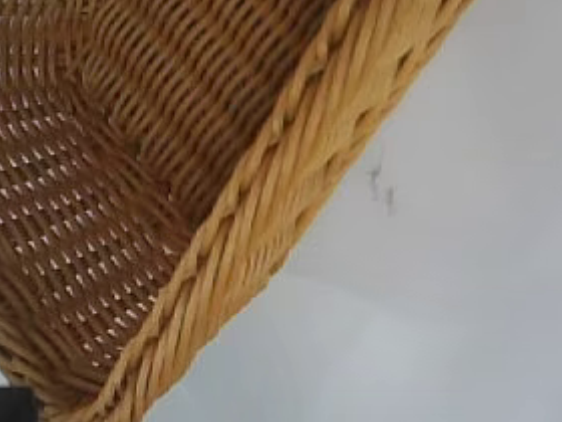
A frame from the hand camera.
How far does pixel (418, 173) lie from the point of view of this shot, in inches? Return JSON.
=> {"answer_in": 12.5}
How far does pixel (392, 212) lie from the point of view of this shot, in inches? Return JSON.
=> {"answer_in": 12.7}
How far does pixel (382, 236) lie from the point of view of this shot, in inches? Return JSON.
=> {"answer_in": 12.9}
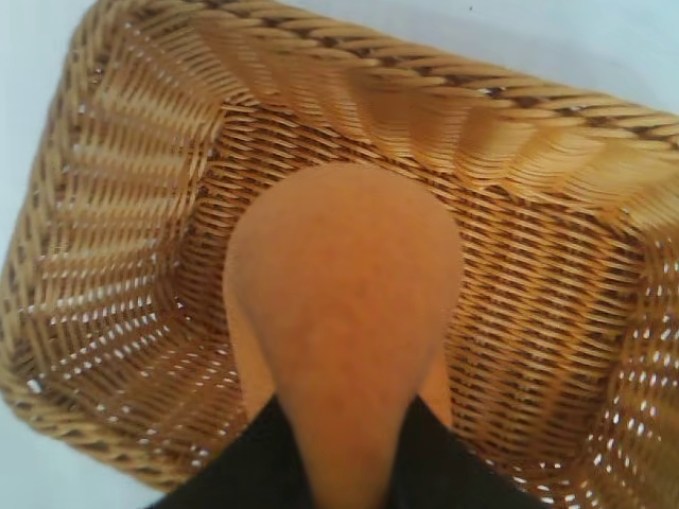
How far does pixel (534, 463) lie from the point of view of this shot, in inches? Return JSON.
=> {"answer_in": 10.2}
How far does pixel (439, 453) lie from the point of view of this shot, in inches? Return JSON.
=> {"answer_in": 3.0}
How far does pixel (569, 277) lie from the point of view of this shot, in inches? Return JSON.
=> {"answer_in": 9.9}
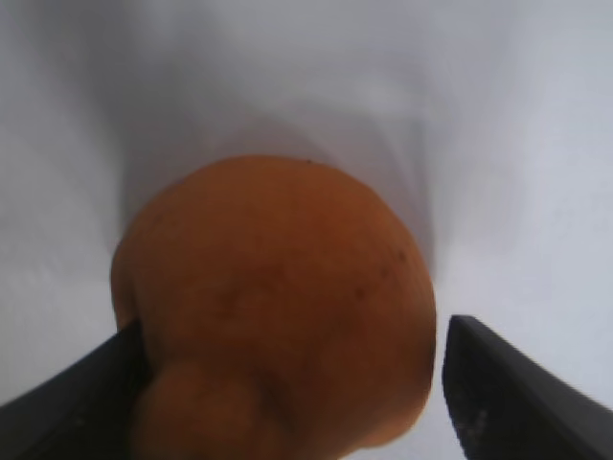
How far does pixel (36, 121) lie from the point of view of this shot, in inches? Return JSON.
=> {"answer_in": 5.3}
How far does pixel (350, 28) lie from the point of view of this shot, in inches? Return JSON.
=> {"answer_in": 4.7}
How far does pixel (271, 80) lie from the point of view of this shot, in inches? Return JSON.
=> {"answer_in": 5.0}
